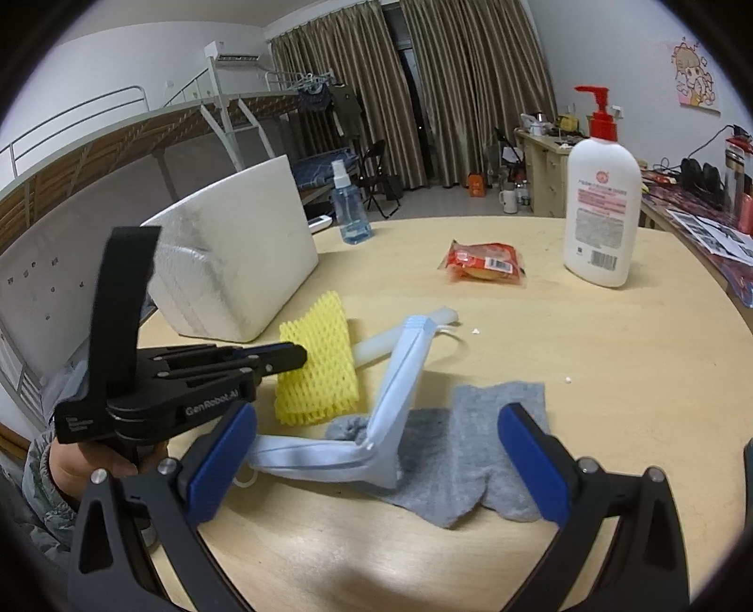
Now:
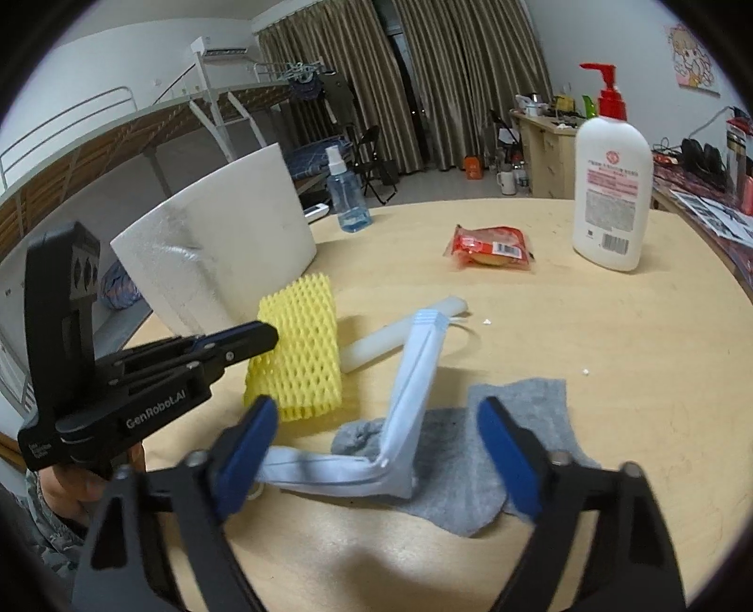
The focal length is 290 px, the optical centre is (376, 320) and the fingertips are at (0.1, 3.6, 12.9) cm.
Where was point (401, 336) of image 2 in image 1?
[393, 342]
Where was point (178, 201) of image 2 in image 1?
[191, 204]
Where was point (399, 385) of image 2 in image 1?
[387, 380]
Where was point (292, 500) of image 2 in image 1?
[284, 487]
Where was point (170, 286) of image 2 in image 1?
[177, 285]
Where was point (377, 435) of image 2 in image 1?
[365, 428]
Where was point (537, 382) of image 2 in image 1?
[517, 384]
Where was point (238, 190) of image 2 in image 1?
[248, 197]
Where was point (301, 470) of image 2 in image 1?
[293, 455]
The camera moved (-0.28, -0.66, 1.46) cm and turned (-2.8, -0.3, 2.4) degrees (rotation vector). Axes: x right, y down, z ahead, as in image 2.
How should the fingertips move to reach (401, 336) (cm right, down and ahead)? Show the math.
Same point in image 1: (393, 342)
Lens distortion: small
Without the rotation = (393, 342) rotated by (2.8, 0.3, -2.4) degrees = (395, 327)
Parallax in y = 327 − 336 = -9 px, too small to triangulate
Depth by eye ≈ 21.3 cm
Right of the camera = (x − centre x) × depth / focal length = (401 − 376) × 21.3 / 290 = 1.8 cm
Down from the camera = (y − centre y) × depth / focal length = (336 − 320) × 21.3 / 290 = 1.2 cm
Offset = (right, down, depth) − fingertips = (1.8, 1.2, 21.3) − (0.1, 3.6, 12.9) = (1.7, -2.4, 8.4) cm
If I closed now, would that point be between the fingertips? no
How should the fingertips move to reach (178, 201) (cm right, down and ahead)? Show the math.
Same point in image 1: (191, 204)
Lens distortion: too large to triangulate
Depth by eye ≈ 17.2 cm
Right of the camera ≈ -15.5 cm
Down from the camera ≈ -9.3 cm
Offset = (right, down, depth) − fingertips = (-15.5, -9.3, 17.2) − (0.1, 3.6, 12.9) = (-15.6, -12.9, 4.3) cm
If I closed now, would that point be between the fingertips? no
